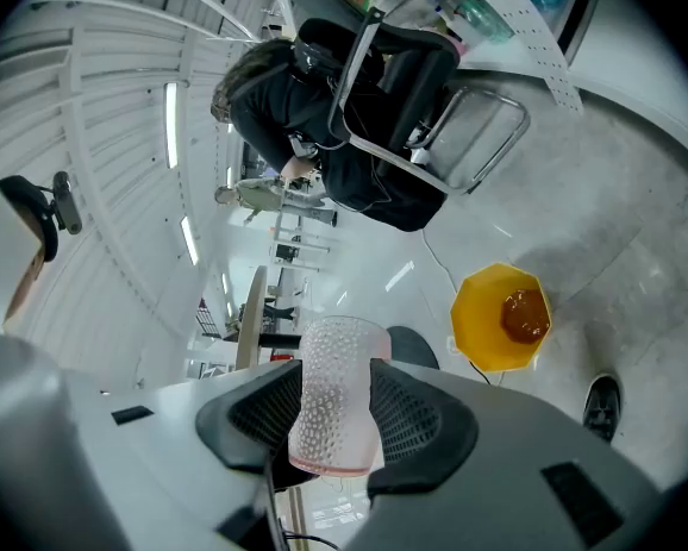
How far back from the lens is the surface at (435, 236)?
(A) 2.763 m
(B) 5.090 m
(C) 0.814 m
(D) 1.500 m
C
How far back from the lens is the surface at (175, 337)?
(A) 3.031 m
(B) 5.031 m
A
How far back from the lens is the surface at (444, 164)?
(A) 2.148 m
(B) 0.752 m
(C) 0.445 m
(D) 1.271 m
B
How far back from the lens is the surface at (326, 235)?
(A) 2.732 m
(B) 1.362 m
A
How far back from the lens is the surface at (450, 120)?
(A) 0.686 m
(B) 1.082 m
A
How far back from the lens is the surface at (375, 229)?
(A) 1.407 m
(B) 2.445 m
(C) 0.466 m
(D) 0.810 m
A
